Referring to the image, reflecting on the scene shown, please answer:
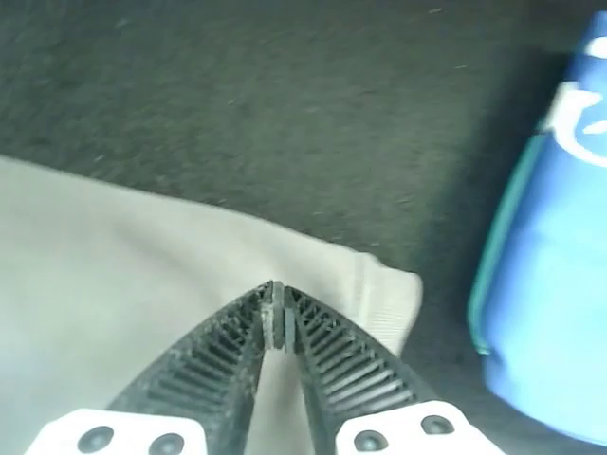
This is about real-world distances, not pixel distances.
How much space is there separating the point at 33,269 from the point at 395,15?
0.19 m

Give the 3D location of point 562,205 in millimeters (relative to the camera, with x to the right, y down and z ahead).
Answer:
(86, -8, 148)

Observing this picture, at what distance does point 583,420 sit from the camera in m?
0.14

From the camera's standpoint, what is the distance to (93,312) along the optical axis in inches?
6.77

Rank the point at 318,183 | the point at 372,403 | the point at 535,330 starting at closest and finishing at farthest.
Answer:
the point at 372,403, the point at 535,330, the point at 318,183

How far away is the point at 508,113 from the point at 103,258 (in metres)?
0.19

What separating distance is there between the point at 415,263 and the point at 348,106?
0.247 feet

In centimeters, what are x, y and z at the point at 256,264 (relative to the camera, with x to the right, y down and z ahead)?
(-2.2, 1.5, 17.3)

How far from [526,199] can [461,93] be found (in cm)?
6.3

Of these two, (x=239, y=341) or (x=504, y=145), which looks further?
(x=504, y=145)

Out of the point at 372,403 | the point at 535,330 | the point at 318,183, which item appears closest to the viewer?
the point at 372,403

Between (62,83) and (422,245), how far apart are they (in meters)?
0.17

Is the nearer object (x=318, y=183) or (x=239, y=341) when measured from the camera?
(x=239, y=341)

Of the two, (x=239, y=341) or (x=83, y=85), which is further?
(x=83, y=85)

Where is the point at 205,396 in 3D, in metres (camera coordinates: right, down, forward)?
(-0.021, 0.034, 0.086)

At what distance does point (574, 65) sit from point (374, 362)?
0.15m

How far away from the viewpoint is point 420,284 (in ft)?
0.62

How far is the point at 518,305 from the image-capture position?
14.4 cm

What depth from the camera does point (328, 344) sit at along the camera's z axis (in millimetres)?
102

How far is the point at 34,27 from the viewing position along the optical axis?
0.18 m

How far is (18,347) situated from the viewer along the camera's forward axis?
0.17 metres

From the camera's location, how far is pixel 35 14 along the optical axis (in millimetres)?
179

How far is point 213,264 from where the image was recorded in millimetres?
175
